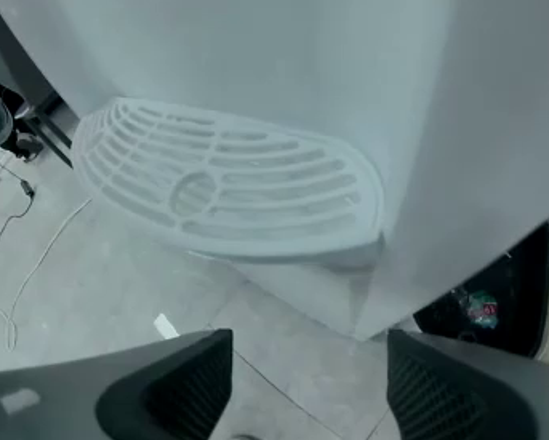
* **farther from camera (pixel (143, 144) vs pixel (304, 426)):** Pixel (304, 426).
* **farther from camera (pixel (447, 324) vs pixel (100, 279)):** Pixel (100, 279).
* **farther from camera (pixel (146, 290) vs pixel (368, 368)):** Pixel (146, 290).
* **lens-to-pixel (117, 285) distance:** 658 millimeters.
* **pixel (447, 324) distance from pixel (143, 144):** 397 millimeters.
* **line length pixel (304, 426) to pixel (100, 279):** 714 millimeters.
